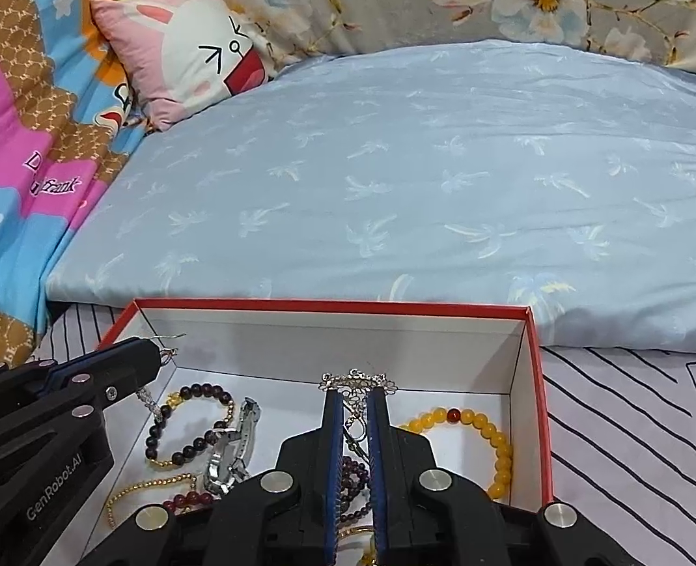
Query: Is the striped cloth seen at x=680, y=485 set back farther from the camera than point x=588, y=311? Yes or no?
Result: no
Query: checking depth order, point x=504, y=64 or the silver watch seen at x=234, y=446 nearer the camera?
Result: the silver watch seen at x=234, y=446
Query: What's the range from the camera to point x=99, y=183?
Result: 48.5cm
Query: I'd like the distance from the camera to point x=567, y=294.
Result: 20.9cm
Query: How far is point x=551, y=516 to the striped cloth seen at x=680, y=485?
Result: 16.3cm
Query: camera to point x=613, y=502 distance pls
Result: 14.1cm
